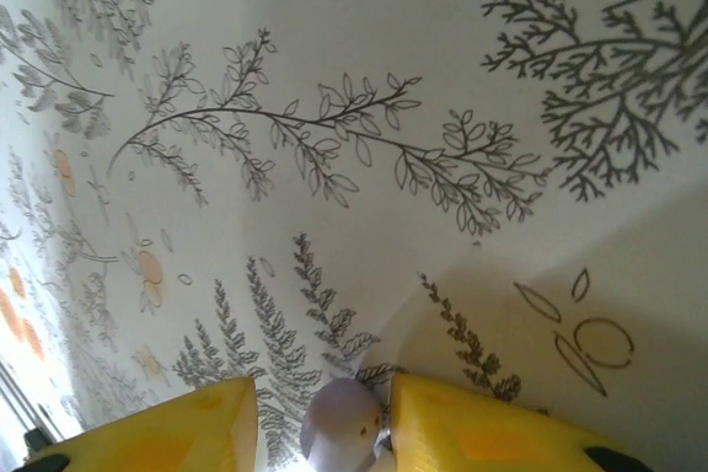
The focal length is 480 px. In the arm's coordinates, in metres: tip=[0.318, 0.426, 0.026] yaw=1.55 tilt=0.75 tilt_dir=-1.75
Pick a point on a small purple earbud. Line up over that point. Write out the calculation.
Small purple earbud: at (339, 425)
Spot straight below the gripper: (332, 392)
Offset right in the image ~ 0.004 m
Offset up in the image ~ -0.005 m
Image right, in the arm's axes = (cos(yaw), sin(yaw)) = (cos(1.55), sin(1.55)) = (0.021, 1.000)
Image up, in the arm's axes = (-sin(yaw), cos(yaw)) = (-1.000, 0.021)
Move = offset right * image right + offset up * image up = 0.004 * (0.021, 1.000) + (-0.005) * (-1.000, 0.021) = (0.005, 0.004) m
Goal = tip + move = (0.318, 0.426) + (0.005, 0.004) = (0.323, 0.430) m
Distance to move = sqrt(0.005**2 + 0.004**2) = 0.006 m
Lined up before moving (within 0.02 m)? 0.006 < 0.02, so yes
